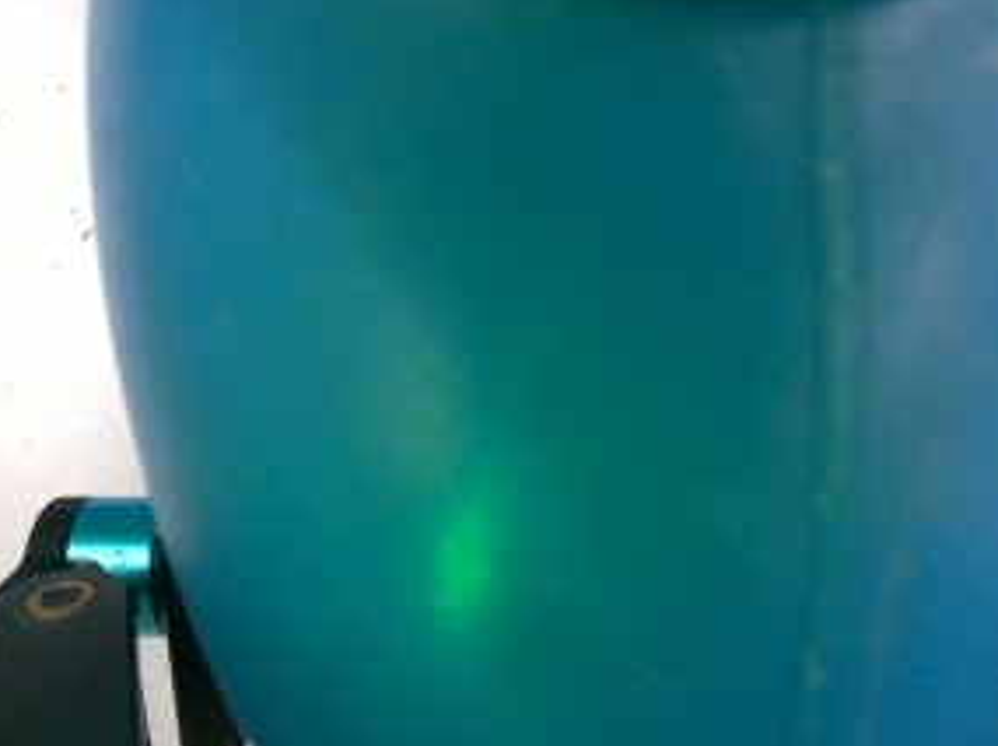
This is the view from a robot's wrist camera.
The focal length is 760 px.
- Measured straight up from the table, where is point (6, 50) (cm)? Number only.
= 0
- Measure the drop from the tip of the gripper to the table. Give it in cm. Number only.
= 8
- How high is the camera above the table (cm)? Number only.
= 19
